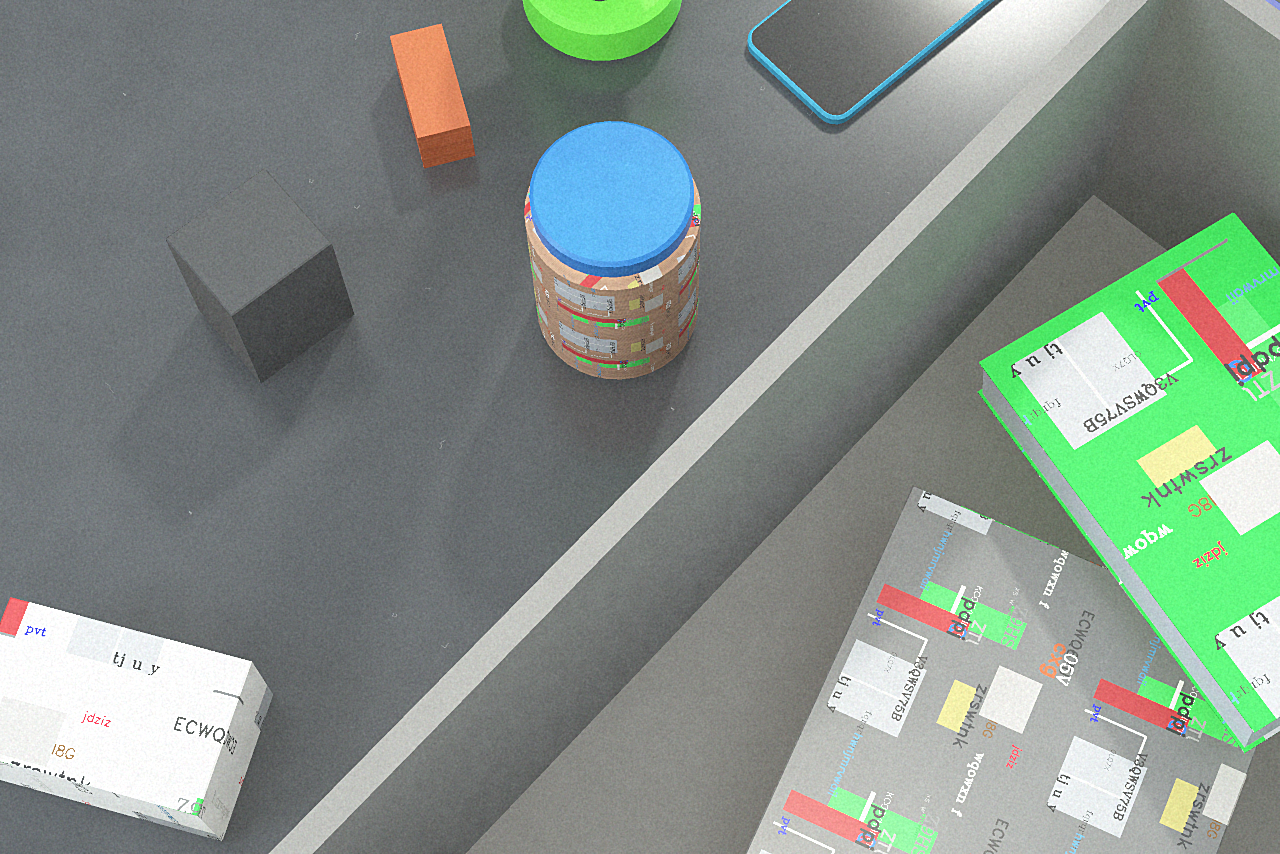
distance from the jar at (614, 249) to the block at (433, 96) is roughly 20 centimetres
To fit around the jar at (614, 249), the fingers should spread 8 centimetres.
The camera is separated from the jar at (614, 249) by 104 centimetres.
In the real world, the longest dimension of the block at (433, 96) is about 8 centimetres.
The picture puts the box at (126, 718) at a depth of 103 centimetres.
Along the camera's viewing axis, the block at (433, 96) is 119 centimetres out.
